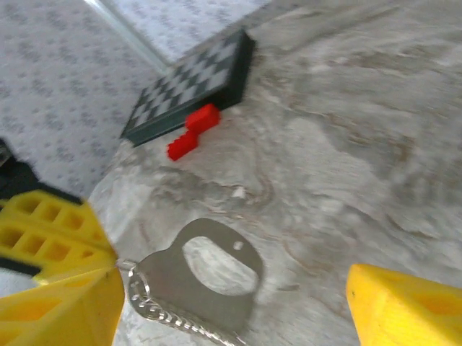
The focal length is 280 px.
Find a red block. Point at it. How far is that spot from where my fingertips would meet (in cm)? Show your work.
Where the fingertips would meet: at (235, 279), depth ≈ 9.3 cm
Red block: at (201, 120), depth ≈ 50.8 cm
Forward = object depth - fingertip depth = 50.8 - 9.3 = 41.5 cm
Right of the fingertips ≈ -5.7 cm
Down from the fingertips ≈ -13.0 cm
Total distance = √(forward² + right² + down²) = √(41.5² + (-5.7)² + (-13.0)²) = 43.9 cm
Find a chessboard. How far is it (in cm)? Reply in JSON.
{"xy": [212, 76], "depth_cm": 53.9}
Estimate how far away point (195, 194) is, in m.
0.45
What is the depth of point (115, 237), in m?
0.54
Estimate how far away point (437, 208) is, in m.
0.23
